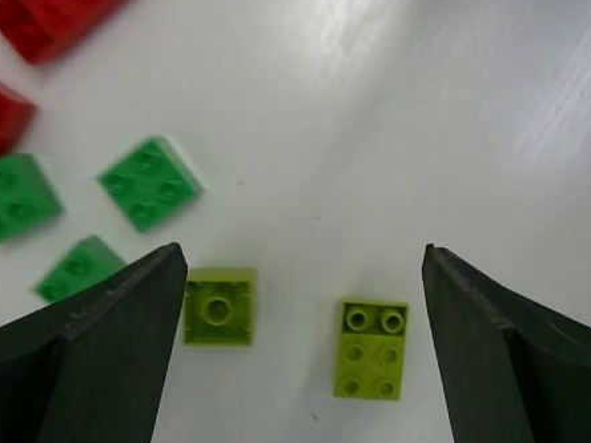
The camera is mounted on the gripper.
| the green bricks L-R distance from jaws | Left: 7.0 centimeters |
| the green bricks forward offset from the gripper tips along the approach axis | 7.1 centimeters |
